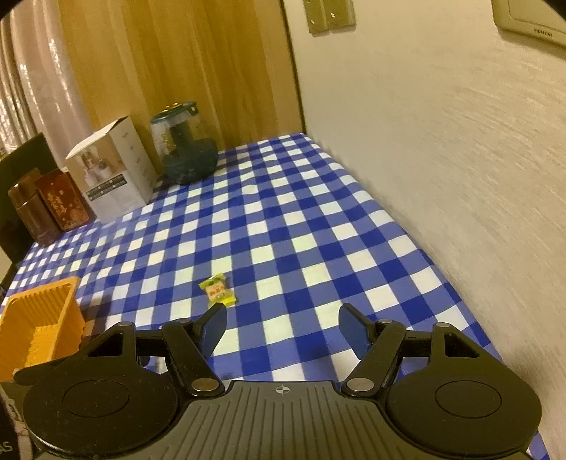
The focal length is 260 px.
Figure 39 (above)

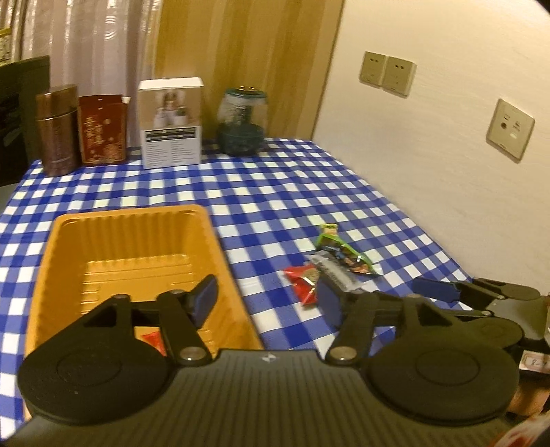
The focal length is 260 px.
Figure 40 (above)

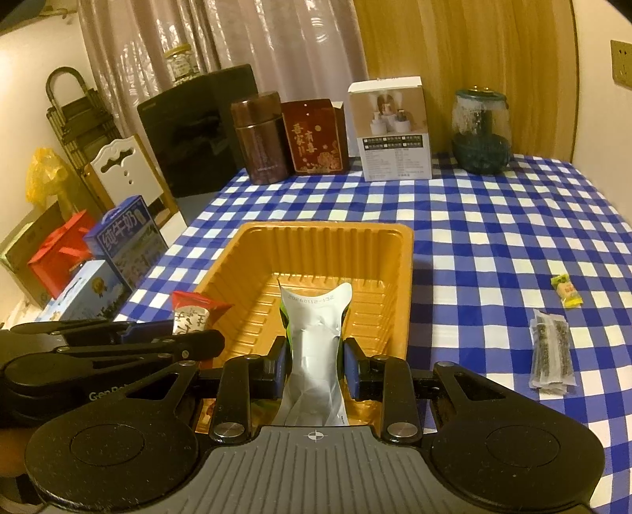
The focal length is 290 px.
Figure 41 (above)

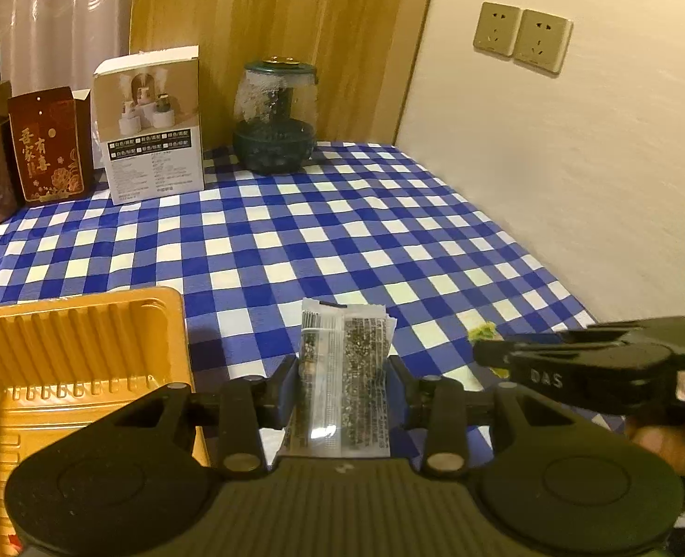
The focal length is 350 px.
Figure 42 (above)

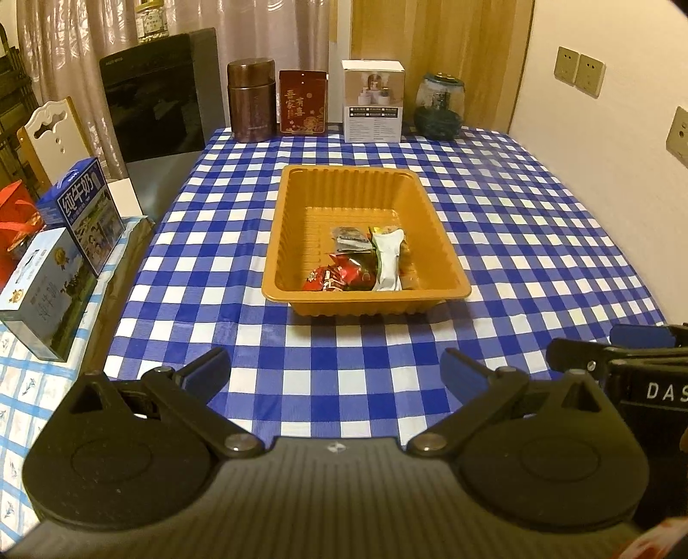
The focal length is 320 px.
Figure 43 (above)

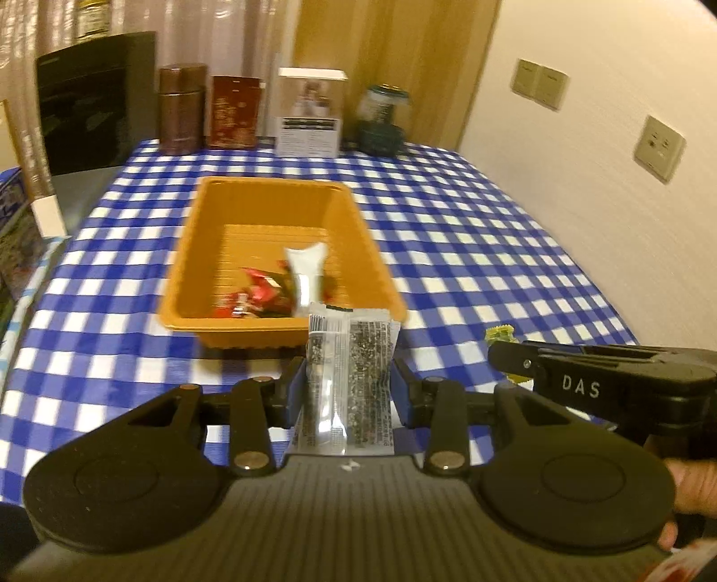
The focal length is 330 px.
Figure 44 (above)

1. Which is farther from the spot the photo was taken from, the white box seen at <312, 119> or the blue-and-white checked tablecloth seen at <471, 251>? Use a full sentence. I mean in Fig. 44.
From the camera's viewpoint, the farther of the white box seen at <312, 119> and the blue-and-white checked tablecloth seen at <471, 251> is the white box.
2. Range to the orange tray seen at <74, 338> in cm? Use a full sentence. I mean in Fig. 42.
The camera is separated from the orange tray seen at <74, 338> by 19.1 centimetres.
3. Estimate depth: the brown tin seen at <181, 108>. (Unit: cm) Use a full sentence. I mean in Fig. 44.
The range from the camera to the brown tin seen at <181, 108> is 55.5 centimetres.
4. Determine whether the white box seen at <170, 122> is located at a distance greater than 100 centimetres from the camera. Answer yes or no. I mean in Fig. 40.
No.
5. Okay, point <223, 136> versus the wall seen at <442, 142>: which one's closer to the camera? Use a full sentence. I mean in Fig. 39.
Of point <223, 136> and the wall seen at <442, 142>, the camera is closer to the wall seen at <442, 142>.
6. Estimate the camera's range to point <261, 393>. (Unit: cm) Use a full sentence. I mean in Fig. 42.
The estimated depth of point <261, 393> from the camera is 9.9 centimetres.
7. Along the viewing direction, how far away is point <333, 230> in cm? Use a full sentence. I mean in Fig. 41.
The distance from the camera to point <333, 230> is 34.2 centimetres.
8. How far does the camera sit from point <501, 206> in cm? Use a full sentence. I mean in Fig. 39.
Along the camera's viewing axis, point <501, 206> is 15.4 centimetres out.
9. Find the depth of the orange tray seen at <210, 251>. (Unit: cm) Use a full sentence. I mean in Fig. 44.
In camera coordinates, the orange tray seen at <210, 251> has a depth of 38.4 centimetres.
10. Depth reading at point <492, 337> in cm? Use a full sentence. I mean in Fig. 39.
The depth of point <492, 337> is 18.4 centimetres.
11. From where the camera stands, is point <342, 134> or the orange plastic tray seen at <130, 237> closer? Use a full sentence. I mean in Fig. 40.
Point <342, 134> and the orange plastic tray seen at <130, 237> differ in depth, and the closer of them is the orange plastic tray seen at <130, 237>.
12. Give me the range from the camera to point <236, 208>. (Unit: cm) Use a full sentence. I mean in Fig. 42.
Point <236, 208> is at a depth of 41.5 centimetres.
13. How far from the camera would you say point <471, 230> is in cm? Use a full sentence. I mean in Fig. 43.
The distance between the camera and point <471, 230> comes out to 48.8 centimetres.
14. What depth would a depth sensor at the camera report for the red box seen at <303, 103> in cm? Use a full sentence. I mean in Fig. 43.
The range from the camera to the red box seen at <303, 103> is 66.5 centimetres.
